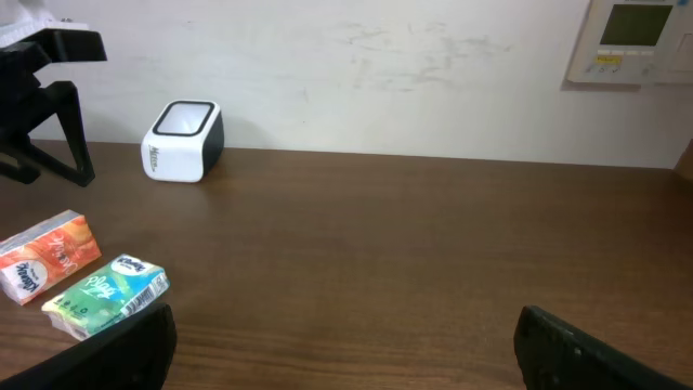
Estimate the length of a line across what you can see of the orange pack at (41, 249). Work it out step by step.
True size ~ 5.5 cm
Endpoints: (31, 228), (58, 282)
Size in the image = sqrt((58 - 31)**2 + (282 - 228)**2) = 60 px
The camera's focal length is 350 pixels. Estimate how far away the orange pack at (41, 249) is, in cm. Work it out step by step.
Depth = focal length * true size / size in the image = 350 * 5.5 / 60 = 32.1 cm
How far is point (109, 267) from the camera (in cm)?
31.0
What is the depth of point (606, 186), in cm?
55.1
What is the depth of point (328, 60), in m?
0.565
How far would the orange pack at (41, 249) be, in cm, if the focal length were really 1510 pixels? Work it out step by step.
Depth = focal length * true size / size in the image = 1510 * 5.5 / 60 = 138.4 cm
